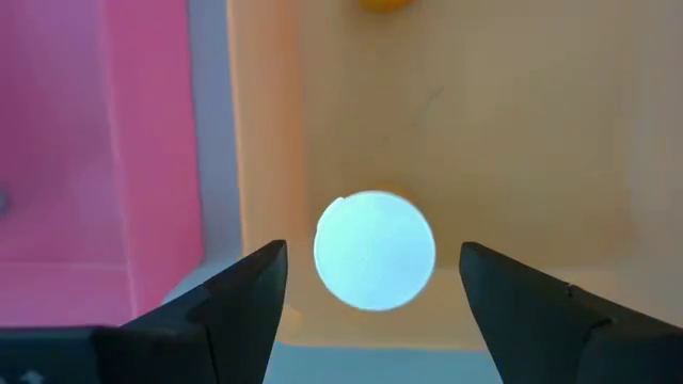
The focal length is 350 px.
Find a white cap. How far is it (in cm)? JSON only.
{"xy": [374, 245], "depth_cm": 13.5}
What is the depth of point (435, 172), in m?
0.19
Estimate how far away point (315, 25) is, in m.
0.18
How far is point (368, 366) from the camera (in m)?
0.21
